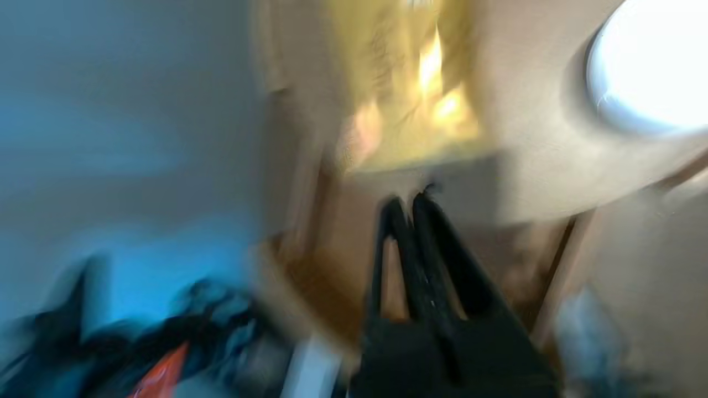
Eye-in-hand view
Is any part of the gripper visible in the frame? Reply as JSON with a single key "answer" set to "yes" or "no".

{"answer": "yes"}

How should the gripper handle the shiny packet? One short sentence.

Pinch it gently by an edge, since it looks like a soft packet that could crumple or tear.

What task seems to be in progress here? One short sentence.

The gripper looks to be moving near a shiny yellow packet on a light surface, possibly to pick it up, but the blur makes it hard to be sure.

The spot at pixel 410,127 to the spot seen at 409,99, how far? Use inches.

0.7 inches

